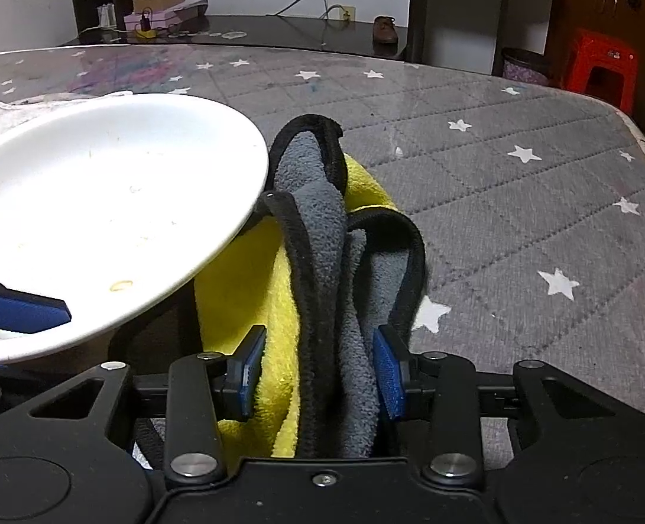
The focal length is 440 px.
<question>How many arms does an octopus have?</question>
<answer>An octopus has eight arms.</answer>
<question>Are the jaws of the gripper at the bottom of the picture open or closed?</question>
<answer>They are partly open, with a folded cloth between them.</answer>
<question>Depth of the red stool at (603, 66) from the viewer? In centimetres, please.</question>
<answer>144.3 cm</answer>
<question>Give the 3D distance separating point (546, 355) and the bowl at (88, 190). In centimetres, please.</question>
<answer>27.2 cm</answer>
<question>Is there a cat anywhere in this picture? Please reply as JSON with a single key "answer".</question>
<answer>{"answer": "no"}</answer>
<question>What is the distance between the camera and the bowl at (88, 190)? In centimetres, please.</question>
<answer>25.1 cm</answer>
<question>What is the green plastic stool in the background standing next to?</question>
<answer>The plastic stool is actually red, not green, and it stands near a dark bin-like container.</answer>
<question>I need to know which of point (546, 355) and the grey star-patterned table at (532, 220) is farther from the camera.</question>
<answer>the grey star-patterned table at (532, 220)</answer>
